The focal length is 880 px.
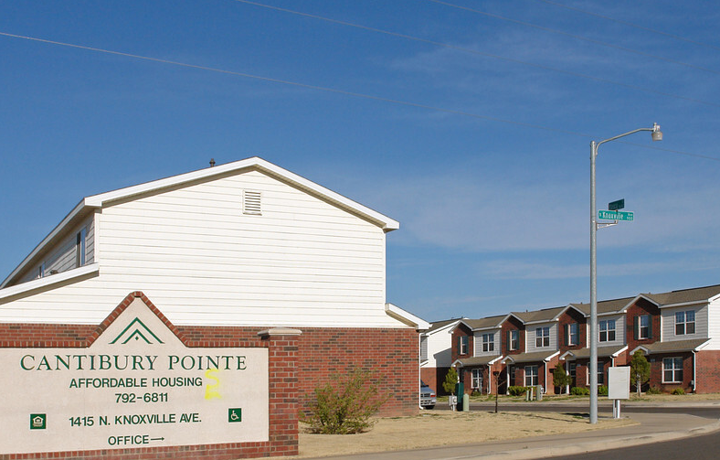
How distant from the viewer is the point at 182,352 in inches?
617

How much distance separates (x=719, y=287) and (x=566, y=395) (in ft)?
41.3

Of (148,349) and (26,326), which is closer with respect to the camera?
(148,349)

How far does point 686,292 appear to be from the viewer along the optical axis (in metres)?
61.6

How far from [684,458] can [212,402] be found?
8.55 metres

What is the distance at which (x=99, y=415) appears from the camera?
1476cm

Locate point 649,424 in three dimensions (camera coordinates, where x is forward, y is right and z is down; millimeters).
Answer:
(24543, 8116, 5475)

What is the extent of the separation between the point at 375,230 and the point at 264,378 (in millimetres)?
13080

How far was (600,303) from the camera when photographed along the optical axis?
231ft

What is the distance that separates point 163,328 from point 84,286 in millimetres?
9834

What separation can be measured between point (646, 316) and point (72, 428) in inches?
2141

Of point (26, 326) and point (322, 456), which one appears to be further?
point (26, 326)

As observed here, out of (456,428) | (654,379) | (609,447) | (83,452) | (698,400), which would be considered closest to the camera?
(83,452)

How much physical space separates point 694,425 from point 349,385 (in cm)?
966

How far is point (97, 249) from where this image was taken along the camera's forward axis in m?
24.8

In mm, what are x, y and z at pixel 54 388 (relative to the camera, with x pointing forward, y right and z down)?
(14494, -5079, 2631)

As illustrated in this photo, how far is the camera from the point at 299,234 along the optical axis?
90.4 feet

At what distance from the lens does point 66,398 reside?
14.6 metres

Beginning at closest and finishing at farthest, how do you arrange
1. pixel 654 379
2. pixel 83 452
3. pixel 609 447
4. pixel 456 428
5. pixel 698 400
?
pixel 83 452 < pixel 609 447 < pixel 456 428 < pixel 698 400 < pixel 654 379

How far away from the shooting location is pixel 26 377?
46.9ft

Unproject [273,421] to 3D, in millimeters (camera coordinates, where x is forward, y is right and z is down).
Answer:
(16240, -1609, 3561)

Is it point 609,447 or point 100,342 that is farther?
point 609,447

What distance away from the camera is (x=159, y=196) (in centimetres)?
2575
